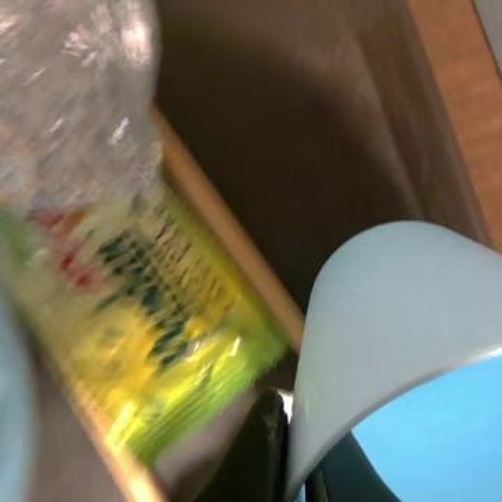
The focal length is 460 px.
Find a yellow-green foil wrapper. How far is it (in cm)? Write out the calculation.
Pixel: (158, 332)
Edges: (65, 214), (214, 413)
Apparent span = √((214 − 65)² + (413 − 214)²) = 249 px
Actual span ≈ 7.1 cm
Depth = focal length × actual span / apparent span = 460 × 7.1 / 249 = 13.1 cm
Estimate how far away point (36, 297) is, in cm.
12.1
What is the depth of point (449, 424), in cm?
11.2
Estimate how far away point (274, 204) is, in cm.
15.2
